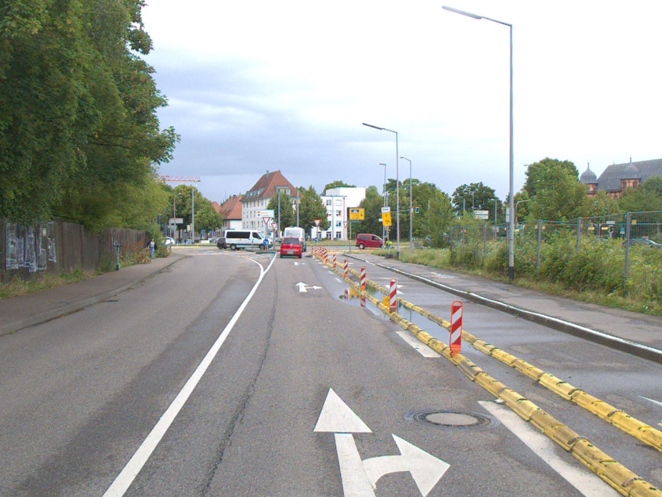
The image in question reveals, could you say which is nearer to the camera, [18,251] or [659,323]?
[659,323]

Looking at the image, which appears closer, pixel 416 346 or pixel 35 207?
pixel 416 346

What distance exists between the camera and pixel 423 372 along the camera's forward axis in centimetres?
866

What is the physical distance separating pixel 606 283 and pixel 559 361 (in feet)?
32.5

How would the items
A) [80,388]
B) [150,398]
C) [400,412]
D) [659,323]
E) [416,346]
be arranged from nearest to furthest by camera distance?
1. [400,412]
2. [150,398]
3. [80,388]
4. [416,346]
5. [659,323]

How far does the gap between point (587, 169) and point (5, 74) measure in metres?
35.0

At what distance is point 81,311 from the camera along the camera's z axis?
15.4m

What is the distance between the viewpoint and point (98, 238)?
34.4 meters

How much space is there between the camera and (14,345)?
34.4 ft

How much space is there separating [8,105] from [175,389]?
24.9 ft

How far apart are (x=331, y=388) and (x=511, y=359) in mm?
3404

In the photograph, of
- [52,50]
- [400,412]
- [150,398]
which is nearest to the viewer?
[400,412]

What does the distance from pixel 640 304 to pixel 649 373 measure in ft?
23.8

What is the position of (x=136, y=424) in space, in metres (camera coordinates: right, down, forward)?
(-1.57, 1.36, 6.08)

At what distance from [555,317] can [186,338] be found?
7526 millimetres

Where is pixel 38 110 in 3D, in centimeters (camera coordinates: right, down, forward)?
(-582, -262, 1499)

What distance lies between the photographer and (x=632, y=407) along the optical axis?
673 centimetres

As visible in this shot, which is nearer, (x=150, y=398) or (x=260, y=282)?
(x=150, y=398)

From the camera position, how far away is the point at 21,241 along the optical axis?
70.9 ft

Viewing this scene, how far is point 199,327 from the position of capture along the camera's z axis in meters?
12.5

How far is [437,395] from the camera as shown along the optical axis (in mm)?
7330

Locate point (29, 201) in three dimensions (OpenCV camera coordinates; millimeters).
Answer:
(-8521, -1269, 21191)

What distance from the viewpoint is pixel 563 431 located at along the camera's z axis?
616cm
